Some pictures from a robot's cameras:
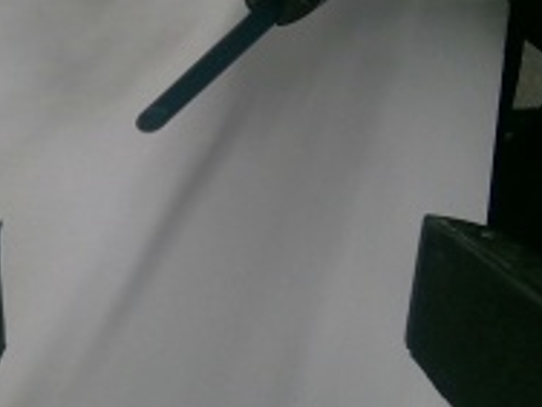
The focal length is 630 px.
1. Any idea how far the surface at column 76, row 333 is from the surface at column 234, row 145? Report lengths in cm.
10.1 centimeters
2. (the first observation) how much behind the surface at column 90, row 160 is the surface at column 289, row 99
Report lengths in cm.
6.4 centimeters
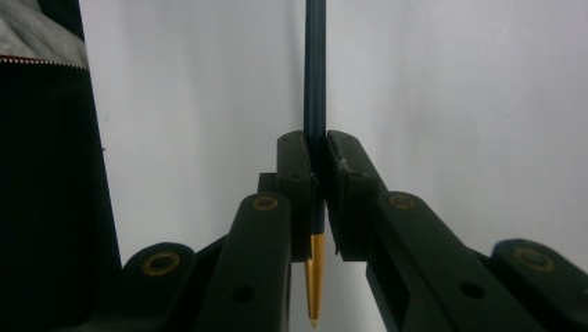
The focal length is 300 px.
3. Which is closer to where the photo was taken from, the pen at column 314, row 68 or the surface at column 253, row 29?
The pen at column 314, row 68
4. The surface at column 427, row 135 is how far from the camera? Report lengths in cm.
15.3 centimeters
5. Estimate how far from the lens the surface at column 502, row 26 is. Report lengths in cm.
14.7 centimeters
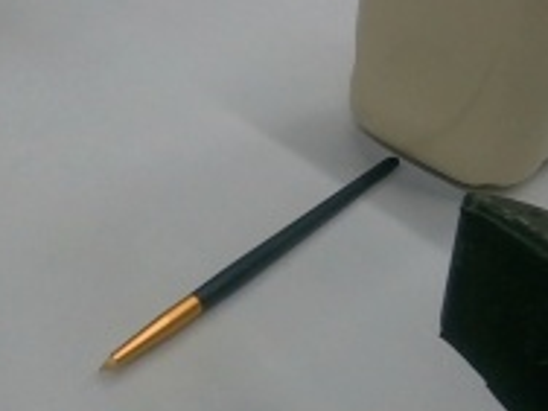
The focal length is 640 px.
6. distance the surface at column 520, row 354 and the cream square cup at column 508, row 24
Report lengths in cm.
14.8 centimeters
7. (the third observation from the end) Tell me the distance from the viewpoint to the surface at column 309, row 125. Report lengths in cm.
27.3 centimeters
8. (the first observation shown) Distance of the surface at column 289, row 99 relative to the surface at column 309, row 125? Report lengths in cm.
1.4 centimeters
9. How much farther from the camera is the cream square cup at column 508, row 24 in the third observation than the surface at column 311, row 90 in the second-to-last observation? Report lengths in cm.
11.7 centimeters
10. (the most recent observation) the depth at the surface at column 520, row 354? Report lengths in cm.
9.2 centimeters
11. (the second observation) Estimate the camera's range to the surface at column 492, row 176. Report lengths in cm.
14.7 centimeters
